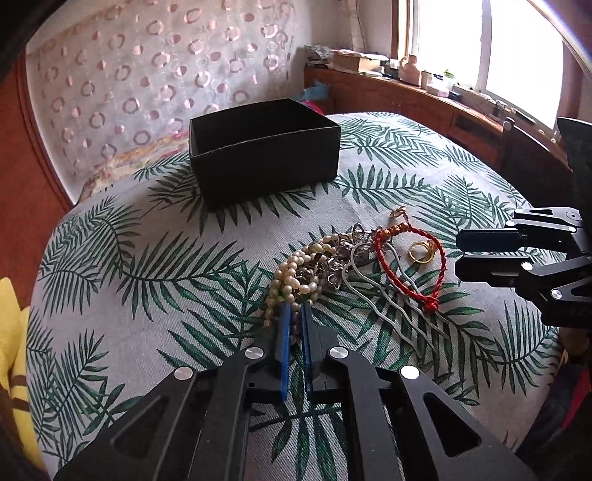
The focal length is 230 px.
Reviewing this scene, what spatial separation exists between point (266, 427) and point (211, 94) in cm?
213.4

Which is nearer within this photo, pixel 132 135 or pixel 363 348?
pixel 363 348

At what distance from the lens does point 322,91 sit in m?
1.527

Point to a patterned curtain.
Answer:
(147, 81)

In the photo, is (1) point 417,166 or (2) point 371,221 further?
(1) point 417,166

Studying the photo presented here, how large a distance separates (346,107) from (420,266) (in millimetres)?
1841

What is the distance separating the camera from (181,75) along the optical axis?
4.072 feet

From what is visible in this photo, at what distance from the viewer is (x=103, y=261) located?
157 mm

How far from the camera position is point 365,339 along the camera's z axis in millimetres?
118

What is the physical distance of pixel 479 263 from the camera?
0.342 ft

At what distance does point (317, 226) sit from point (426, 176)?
0.161 meters

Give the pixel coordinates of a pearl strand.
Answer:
[292,276]

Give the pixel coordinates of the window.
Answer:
(453,40)

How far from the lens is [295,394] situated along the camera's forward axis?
0.101 m

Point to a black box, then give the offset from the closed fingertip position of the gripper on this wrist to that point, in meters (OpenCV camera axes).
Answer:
(265, 155), offset (-0.024, -0.110, 0.036)

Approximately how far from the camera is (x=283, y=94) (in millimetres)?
1786

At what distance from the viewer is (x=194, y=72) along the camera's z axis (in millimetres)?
1281

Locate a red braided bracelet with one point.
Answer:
[407,266]

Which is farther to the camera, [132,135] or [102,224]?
[132,135]

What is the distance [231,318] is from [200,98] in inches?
80.76

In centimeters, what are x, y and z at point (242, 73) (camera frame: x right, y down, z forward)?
(-45.7, -154.3, 147.6)

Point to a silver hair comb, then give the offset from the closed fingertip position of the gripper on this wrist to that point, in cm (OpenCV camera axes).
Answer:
[385, 298], offset (5.7, -0.6, 0.3)

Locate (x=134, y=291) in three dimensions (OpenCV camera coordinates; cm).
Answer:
(-12.2, 3.0, 13.9)
